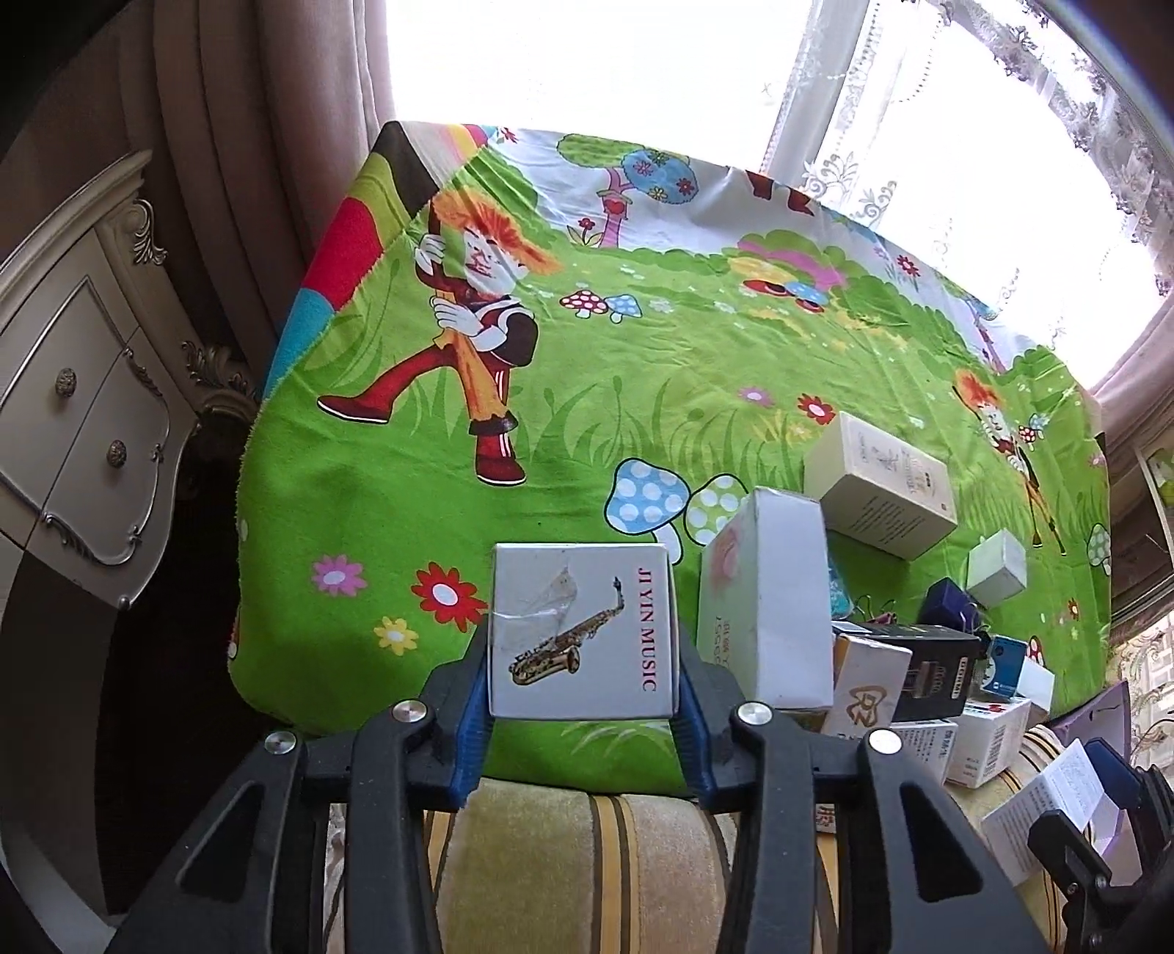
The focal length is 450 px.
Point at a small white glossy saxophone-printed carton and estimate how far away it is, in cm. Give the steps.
Pixel: (580, 617)
Edges: (489, 631), (677, 631)
Size in the image = 677 - 489 = 188 px
True size ≈ 4.1 cm
Distance = focal length * true size / size in the image = 450 * 4.1 / 188 = 9.8 cm
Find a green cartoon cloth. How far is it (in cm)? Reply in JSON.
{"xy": [527, 323], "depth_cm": 30.9}
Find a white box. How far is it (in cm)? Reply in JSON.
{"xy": [886, 494], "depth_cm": 21.0}
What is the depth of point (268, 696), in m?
0.163
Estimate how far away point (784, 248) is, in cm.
44.6
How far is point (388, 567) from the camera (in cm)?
18.2
